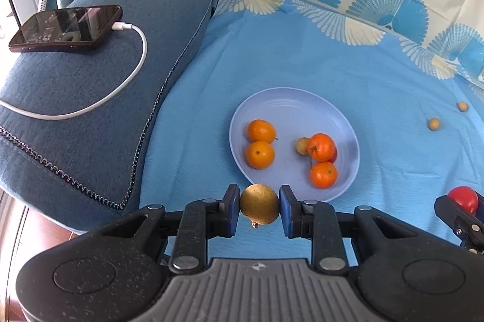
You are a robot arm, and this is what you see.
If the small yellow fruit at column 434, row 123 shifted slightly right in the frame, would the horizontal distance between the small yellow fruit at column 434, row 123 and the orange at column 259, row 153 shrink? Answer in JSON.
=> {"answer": "no"}
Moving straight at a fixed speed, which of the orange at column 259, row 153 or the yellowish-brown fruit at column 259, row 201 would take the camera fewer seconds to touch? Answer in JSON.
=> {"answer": "the yellowish-brown fruit"}
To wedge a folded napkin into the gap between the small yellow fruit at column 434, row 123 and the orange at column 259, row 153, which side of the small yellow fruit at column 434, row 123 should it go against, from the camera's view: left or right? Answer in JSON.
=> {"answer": "left"}
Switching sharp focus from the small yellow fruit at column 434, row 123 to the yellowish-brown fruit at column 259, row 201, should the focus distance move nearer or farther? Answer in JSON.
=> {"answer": "nearer"}
